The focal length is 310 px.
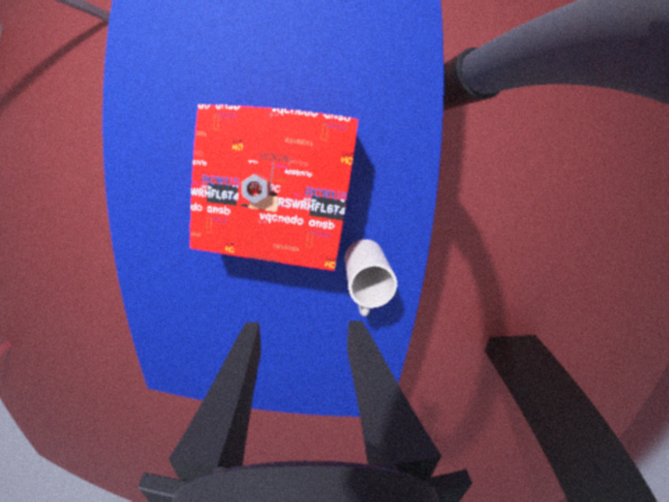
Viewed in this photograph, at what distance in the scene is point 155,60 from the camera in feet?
1.290

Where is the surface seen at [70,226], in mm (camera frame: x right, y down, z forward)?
(-1601, -153, 1376)

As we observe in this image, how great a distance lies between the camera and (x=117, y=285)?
59.36 inches

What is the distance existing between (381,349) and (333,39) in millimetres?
559

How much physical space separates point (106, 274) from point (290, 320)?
1.580 m

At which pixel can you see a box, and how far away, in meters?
[294,177], 0.380 meters

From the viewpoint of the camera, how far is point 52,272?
4.835ft

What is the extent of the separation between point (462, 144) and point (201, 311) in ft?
4.283

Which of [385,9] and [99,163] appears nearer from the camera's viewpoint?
[385,9]

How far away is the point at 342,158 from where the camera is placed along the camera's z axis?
14.71 inches

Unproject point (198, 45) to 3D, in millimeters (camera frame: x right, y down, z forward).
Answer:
(-213, -343, 392)

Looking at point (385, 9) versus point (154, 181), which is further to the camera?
point (154, 181)

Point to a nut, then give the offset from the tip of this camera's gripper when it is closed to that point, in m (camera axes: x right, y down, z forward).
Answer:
[250, 194], offset (-0.092, -0.112, 0.233)

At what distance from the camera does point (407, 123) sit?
1.473ft

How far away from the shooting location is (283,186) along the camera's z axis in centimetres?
38.3

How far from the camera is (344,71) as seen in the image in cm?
42.0

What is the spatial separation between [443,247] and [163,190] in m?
1.312

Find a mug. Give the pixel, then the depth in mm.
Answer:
(370, 279), 507 mm

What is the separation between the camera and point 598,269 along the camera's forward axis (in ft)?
5.083

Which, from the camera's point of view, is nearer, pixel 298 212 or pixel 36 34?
pixel 298 212
